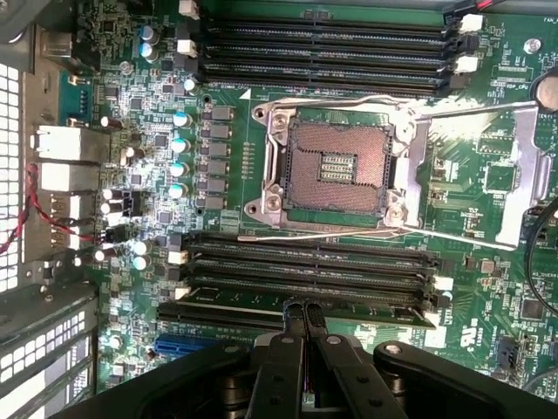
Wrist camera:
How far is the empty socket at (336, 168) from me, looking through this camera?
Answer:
19.6 cm.
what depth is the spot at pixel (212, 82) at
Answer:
19.9 cm.
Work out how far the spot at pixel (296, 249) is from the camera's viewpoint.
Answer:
20.1 cm.
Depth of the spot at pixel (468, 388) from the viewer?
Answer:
7.8 cm.
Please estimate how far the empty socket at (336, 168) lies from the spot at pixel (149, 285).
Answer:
13.5 cm.
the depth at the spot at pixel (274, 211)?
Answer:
19.9 cm.
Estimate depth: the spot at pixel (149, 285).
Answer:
21.4 cm.
